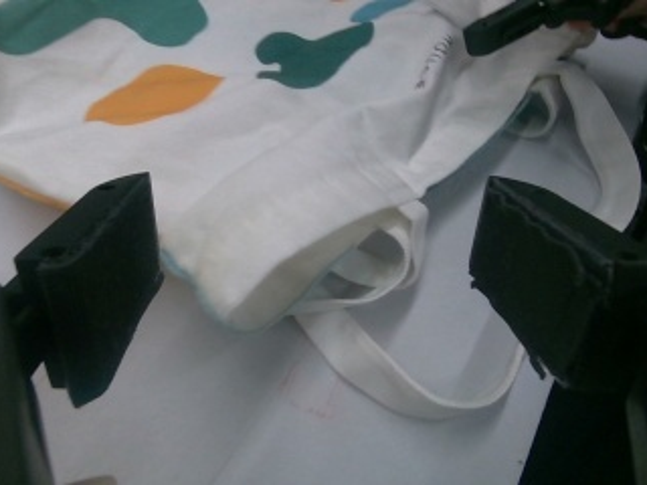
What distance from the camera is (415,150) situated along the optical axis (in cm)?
26.8

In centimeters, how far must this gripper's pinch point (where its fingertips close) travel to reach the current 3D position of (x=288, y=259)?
6.5

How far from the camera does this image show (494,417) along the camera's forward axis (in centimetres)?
21.4

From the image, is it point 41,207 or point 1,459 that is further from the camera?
point 41,207

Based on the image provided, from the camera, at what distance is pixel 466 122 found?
0.295 meters

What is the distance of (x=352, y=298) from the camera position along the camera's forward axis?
232 millimetres

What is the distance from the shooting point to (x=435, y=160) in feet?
0.867

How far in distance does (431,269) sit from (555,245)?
0.573 ft

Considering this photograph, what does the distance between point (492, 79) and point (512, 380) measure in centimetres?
21.0

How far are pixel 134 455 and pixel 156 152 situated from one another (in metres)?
0.148

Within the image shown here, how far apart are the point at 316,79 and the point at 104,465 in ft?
0.741

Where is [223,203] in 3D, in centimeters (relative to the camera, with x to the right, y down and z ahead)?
(-4.3, -1.7, 18.3)

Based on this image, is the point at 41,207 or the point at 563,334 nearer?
the point at 563,334

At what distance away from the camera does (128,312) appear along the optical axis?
0.086 m

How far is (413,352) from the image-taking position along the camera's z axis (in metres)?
0.227

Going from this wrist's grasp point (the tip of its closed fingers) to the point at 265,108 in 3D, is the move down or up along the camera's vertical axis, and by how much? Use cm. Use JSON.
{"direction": "up", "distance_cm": 7.2}

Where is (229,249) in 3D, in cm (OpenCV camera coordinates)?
(-3.7, 0.3, 16.9)

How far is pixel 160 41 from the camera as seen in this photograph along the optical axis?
0.306 m

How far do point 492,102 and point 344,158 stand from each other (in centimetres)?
15.1

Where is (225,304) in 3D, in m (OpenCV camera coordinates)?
(-0.037, 0.023, 0.162)

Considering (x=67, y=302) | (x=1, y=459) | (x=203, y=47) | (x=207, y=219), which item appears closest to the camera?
(x=1, y=459)

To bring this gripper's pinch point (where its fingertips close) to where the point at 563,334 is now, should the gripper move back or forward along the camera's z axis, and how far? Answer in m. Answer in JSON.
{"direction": "back", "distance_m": 0.026}

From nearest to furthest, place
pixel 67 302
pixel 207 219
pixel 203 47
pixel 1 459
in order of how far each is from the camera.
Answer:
1. pixel 1 459
2. pixel 67 302
3. pixel 207 219
4. pixel 203 47

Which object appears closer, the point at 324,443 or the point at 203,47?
the point at 324,443

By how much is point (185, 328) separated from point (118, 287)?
0.143m

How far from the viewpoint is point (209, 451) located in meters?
0.188

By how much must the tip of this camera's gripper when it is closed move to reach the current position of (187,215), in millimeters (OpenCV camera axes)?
(-55, -7, 77)
